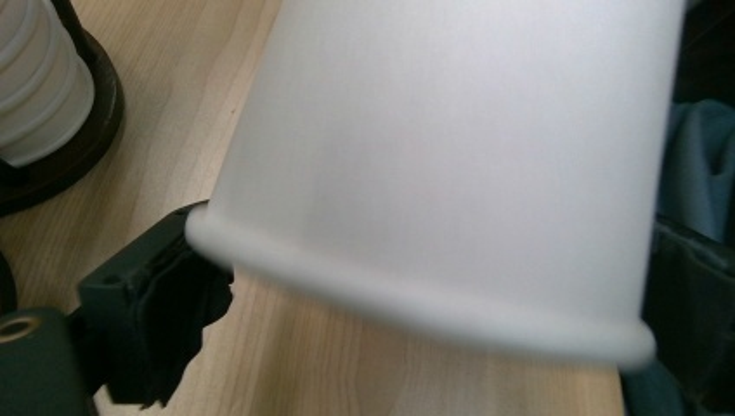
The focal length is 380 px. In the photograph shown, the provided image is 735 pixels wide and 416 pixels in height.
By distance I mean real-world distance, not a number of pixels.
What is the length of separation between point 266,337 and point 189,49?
0.158 m

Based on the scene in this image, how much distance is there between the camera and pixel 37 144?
5.83 inches

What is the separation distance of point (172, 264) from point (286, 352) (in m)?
0.106

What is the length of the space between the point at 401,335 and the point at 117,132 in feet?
0.542

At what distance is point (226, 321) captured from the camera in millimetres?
159

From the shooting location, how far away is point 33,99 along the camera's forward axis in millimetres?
137

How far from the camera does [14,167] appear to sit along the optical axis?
14.7 centimetres

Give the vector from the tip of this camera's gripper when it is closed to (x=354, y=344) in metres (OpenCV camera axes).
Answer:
(-0.015, 0.053, 0.054)

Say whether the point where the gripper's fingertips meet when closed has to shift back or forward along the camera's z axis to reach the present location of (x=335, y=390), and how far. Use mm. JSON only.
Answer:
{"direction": "forward", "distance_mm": 46}

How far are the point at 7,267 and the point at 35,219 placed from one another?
0.021m

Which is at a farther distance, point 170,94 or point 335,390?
point 170,94

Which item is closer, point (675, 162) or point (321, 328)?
point (321, 328)

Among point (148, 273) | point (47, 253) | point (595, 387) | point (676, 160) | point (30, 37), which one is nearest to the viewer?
point (148, 273)

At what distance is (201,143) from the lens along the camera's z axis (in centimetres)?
18.6

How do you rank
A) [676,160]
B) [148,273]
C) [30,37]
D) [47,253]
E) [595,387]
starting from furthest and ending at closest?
[676,160], [595,387], [47,253], [30,37], [148,273]

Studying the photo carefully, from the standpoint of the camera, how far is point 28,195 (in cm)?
15.1

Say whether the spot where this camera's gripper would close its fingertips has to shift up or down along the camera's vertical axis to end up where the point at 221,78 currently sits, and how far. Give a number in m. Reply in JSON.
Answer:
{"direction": "up", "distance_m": 0.077}

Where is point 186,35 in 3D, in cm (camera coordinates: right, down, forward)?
(-10.0, -9.6, 20.7)

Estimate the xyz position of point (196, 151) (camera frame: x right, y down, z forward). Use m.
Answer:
(-0.084, -0.028, 0.184)

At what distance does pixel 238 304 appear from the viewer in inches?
6.41

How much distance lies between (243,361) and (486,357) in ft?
0.365

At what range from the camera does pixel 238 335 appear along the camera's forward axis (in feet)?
0.520

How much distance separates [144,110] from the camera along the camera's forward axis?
0.608 ft

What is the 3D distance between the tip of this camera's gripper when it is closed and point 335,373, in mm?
83

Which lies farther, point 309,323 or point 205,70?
point 205,70

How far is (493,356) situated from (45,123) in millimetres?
216

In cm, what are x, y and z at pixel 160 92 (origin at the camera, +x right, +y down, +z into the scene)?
(-10.6, -5.9, 19.1)
